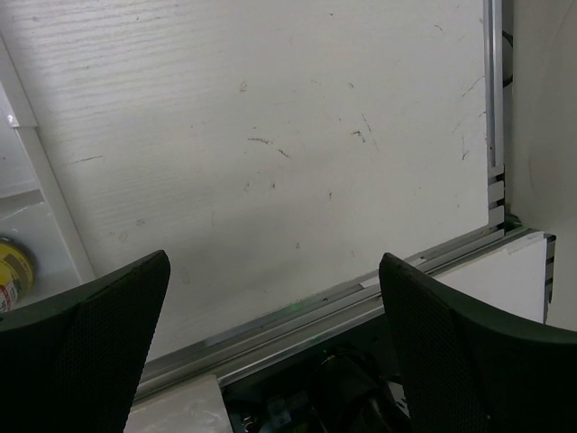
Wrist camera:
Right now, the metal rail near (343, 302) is 20.5 cm from the gripper tips.
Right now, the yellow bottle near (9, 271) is 15.0 cm from the gripper tips.
